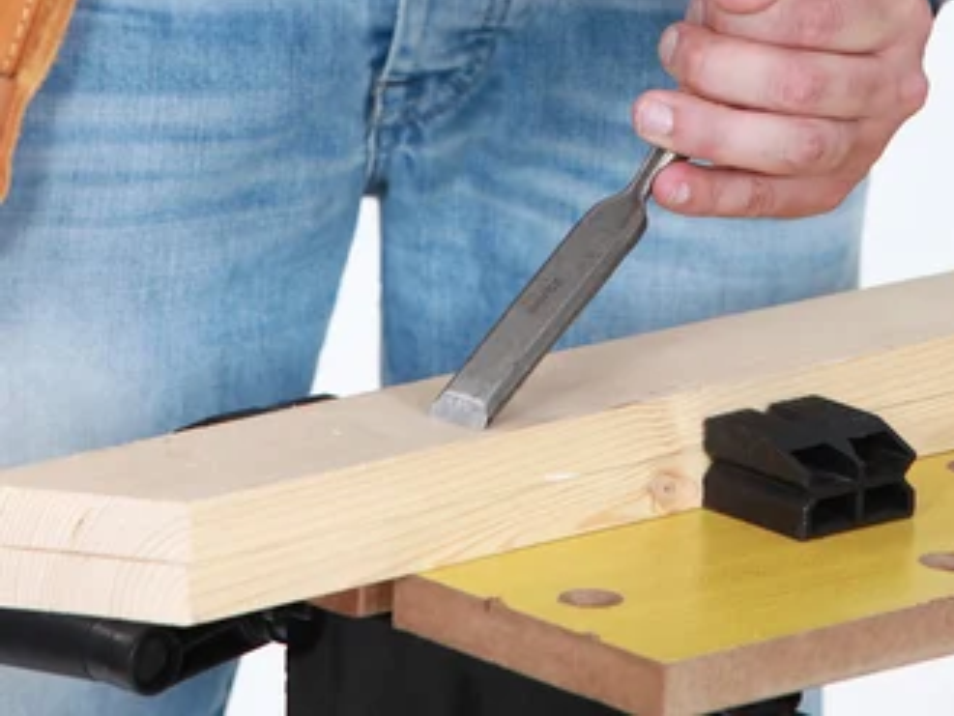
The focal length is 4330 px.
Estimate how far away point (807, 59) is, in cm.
161.5
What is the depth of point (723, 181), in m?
1.614
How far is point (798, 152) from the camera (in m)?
1.623
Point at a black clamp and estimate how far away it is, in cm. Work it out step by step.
Pixel: (807, 468)
Edge pixels: (711, 462), (906, 476)
Size in pixels = √((906 - 711)² + (476 - 462)²) = 196 px
Real size ≈ 6.7 cm
Distance from the camera = focal length × real size / size in pixels = 4330 × 6.7 / 196 = 148.0 cm
